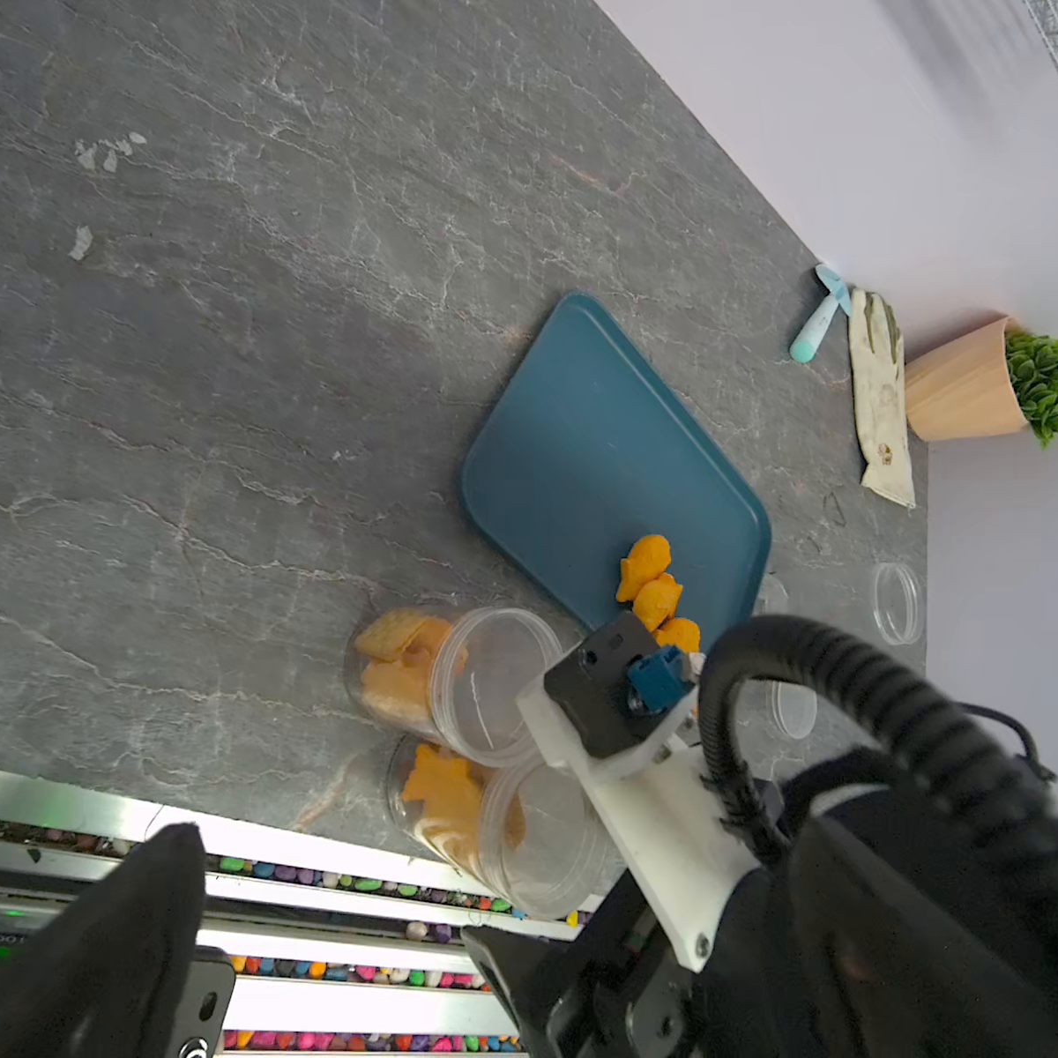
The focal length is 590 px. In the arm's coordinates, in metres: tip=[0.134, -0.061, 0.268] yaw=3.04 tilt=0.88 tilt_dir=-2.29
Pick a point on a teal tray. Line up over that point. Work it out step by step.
Teal tray: pixel (592, 457)
Where the gripper would land: (196, 721)
Error right in the image ≈ 0.266 m
Error up in the image ≈ 0.173 m
Image right, in the arm's axes = (cos(yaw), sin(yaw)) = (cos(3.04), sin(3.04)) = (-0.995, 0.101)
Image up, in the arm's axes = (-sin(yaw), cos(yaw)) = (-0.101, -0.995)
Move = error right × image right + error up × image up = 0.266 × (-0.995, 0.101) + 0.173 × (-0.101, -0.995) = (-0.282, -0.145) m
New position = tip + move = (0.134, -0.061) + (-0.282, -0.145) = (-0.148, -0.206) m
Length of the move = √((-0.282)² + (-0.145)²) = 0.317 m
Lined up before the move (within 0.02 m)? 0.317 ≥ 0.02, so no
